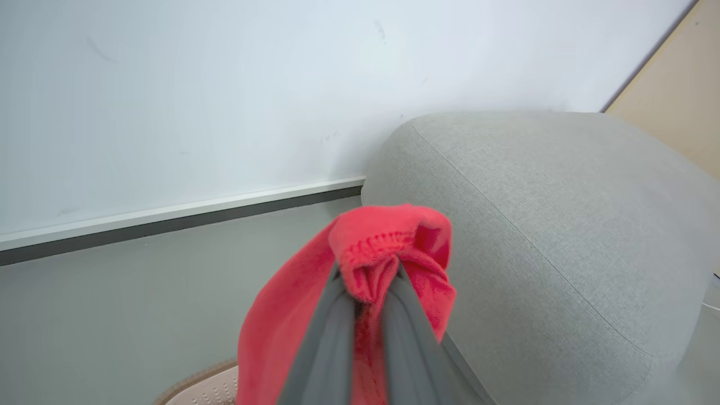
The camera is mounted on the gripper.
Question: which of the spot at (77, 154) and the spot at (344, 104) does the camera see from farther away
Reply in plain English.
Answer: The spot at (344, 104).

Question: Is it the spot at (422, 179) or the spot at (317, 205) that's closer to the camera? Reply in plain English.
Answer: It's the spot at (422, 179).

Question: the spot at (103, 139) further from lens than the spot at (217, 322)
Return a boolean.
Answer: false

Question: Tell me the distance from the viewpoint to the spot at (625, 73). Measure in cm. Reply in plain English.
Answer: Somewhere near 110cm.

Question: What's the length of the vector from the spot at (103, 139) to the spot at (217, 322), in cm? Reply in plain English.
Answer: I get 36cm.

